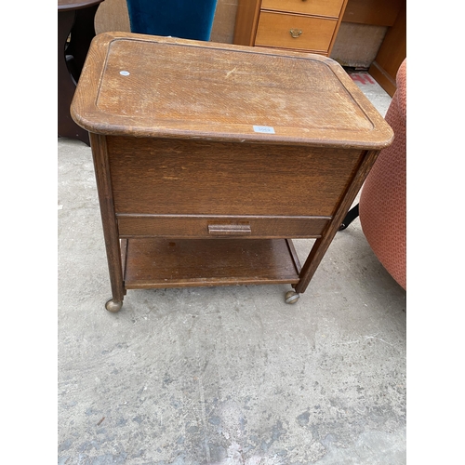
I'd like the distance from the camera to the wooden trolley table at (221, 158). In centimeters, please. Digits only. 94.1
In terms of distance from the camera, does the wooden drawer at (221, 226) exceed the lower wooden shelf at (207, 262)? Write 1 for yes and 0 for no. 0
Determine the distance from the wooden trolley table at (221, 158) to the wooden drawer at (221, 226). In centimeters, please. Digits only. 17.3
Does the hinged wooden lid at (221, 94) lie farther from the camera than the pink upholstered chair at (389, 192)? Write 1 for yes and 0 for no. 0
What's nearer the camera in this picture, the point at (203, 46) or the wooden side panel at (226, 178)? wooden side panel at (226, 178)
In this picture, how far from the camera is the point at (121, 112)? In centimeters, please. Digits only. 87.4
